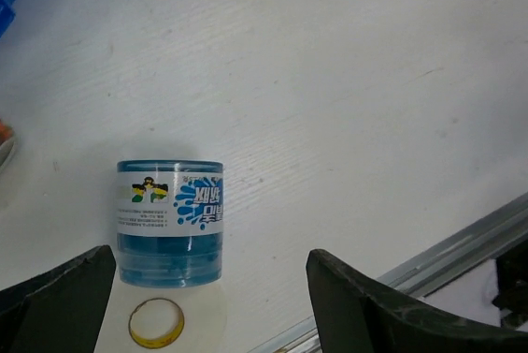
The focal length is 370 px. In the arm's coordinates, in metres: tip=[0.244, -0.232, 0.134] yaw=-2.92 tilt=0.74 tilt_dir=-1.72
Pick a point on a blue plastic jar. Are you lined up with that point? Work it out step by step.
Blue plastic jar: pixel (169, 200)
Where the gripper would land if lowered straight down: (181, 225)
Offset right in the image ~ -0.006 m
Offset up in the image ~ 0.013 m
Image right, in the arm's axes = (cos(yaw), sin(yaw)) = (cos(-2.92), sin(-2.92)) = (-0.976, -0.220)
Image up, in the arm's axes = (-sin(yaw), cos(yaw)) = (0.220, -0.976)
Move = offset right * image right + offset up * image up = -0.006 * (-0.976, -0.220) + 0.013 * (0.220, -0.976) = (0.009, -0.011) m
Goal = tip + move = (0.244, -0.232) + (0.009, -0.011) = (0.253, -0.243) m
Distance to move = sqrt(0.009**2 + (-0.011)**2) = 0.014 m
Lined up (within 0.02 m)? 0.014 < 0.02, so yes
